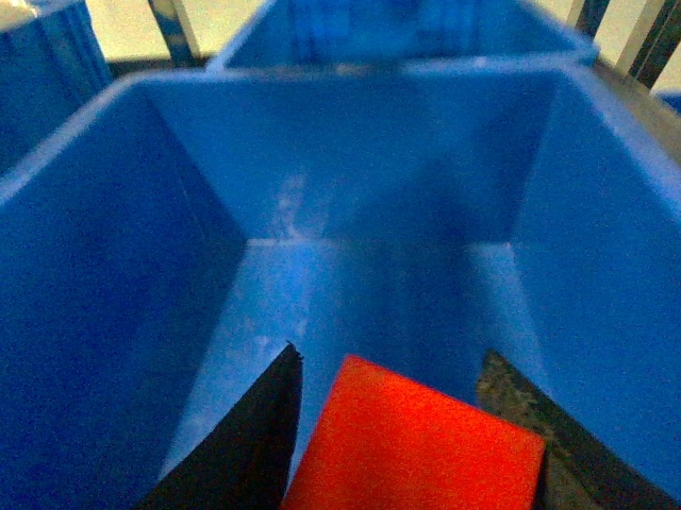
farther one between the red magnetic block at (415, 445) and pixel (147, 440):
pixel (147, 440)
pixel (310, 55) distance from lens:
71 cm
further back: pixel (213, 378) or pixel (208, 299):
pixel (208, 299)
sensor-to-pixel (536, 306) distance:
34 cm
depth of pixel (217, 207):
41 cm
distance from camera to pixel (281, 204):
40 cm
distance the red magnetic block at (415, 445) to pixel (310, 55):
75 cm
